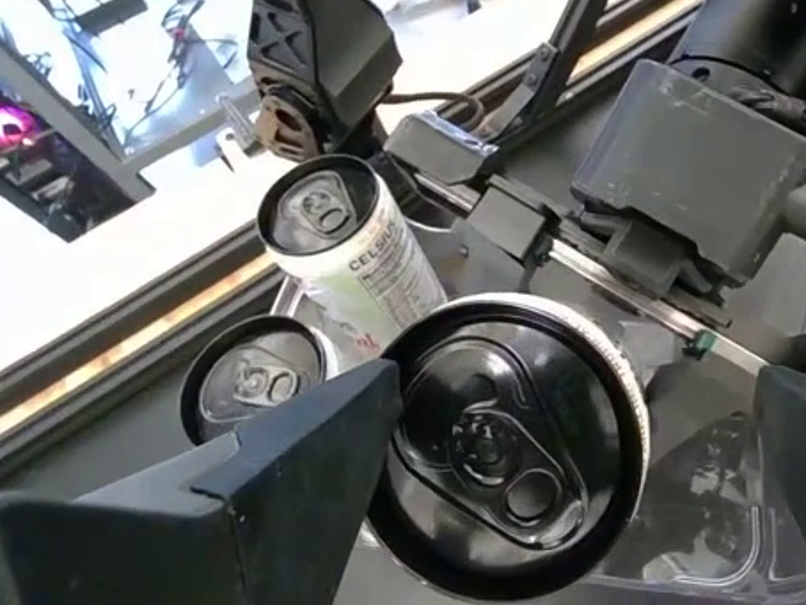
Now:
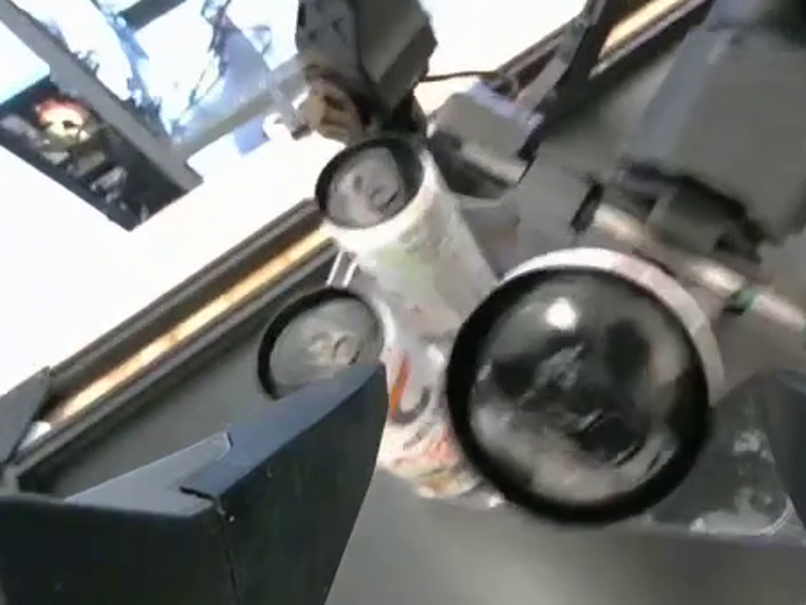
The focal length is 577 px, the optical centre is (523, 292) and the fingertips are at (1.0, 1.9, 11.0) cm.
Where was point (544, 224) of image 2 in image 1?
[494, 256]
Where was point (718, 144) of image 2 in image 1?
[669, 179]
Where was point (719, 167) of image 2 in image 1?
[670, 203]
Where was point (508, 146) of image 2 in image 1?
[461, 172]
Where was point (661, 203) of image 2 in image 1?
[616, 238]
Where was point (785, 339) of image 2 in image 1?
[744, 386]
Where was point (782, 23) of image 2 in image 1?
[746, 59]
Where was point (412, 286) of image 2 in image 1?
[363, 316]
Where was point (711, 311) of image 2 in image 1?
[668, 353]
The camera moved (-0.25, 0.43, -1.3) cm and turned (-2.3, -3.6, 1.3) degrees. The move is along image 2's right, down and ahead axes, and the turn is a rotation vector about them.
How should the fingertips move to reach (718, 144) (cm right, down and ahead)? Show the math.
In image 1: (669, 179)
Lens distortion: too large to triangulate
Estimated depth ≈ 13.6 cm
Right of the camera = (x - centre x) · depth / focal length = (718 - 523) · 13.6 / 577 = 4.6 cm
Down from the camera = (y - centre y) · depth / focal length = (144 - 292) · 13.6 / 577 = -3.5 cm
Offset = (right, down, depth) - fingertips = (4.6, -3.5, 13.6) - (1.0, 1.9, 11.0) = (3.6, -5.4, 2.6) cm
Between the fingers? no
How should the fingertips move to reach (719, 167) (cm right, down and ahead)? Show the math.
In image 1: (670, 203)
Lens distortion: too large to triangulate
Estimated depth ≈ 13.6 cm
Right of the camera = (x - centre x) · depth / focal length = (719 - 523) · 13.6 / 577 = 4.6 cm
Down from the camera = (y - centre y) · depth / focal length = (167 - 292) · 13.6 / 577 = -2.9 cm
Offset = (right, down, depth) - fingertips = (4.6, -2.9, 13.6) - (1.0, 1.9, 11.0) = (3.6, -4.8, 2.6) cm
Between the fingers? no
